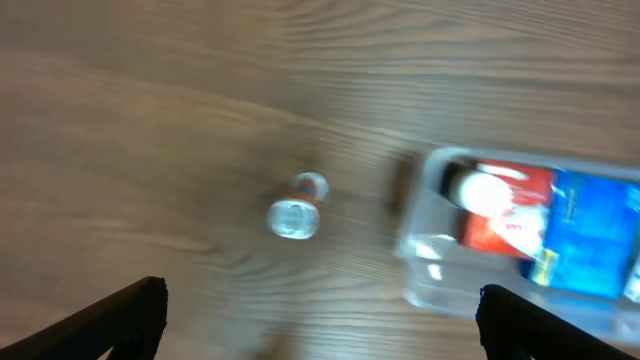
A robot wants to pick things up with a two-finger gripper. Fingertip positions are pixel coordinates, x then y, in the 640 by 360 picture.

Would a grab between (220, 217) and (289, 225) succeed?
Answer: No

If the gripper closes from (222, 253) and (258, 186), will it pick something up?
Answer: No

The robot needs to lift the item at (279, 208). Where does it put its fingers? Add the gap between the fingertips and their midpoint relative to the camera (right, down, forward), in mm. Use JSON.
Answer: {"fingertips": [[267, 191], [329, 225]], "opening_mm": 53, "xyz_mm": [-17, 20, 244]}

